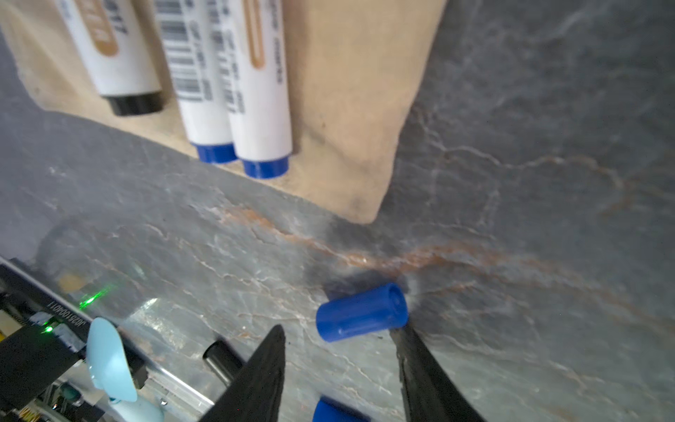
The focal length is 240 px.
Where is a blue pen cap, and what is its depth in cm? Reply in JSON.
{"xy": [361, 312], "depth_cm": 8.3}
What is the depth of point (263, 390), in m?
0.067
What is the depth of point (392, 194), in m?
0.070
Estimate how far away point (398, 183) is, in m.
0.068
